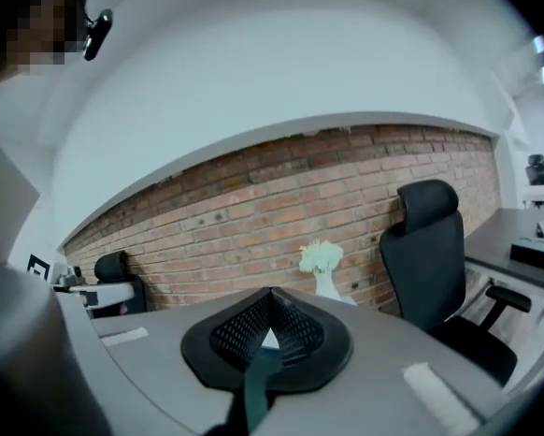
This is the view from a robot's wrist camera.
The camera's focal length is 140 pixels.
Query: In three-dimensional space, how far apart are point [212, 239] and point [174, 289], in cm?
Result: Roughly 37.9 centimeters.
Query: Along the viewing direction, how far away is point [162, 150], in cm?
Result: It's 41.4 centimeters away.
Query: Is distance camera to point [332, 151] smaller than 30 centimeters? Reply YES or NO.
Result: NO
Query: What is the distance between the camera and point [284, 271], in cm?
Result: 53.7 centimeters, roughly.
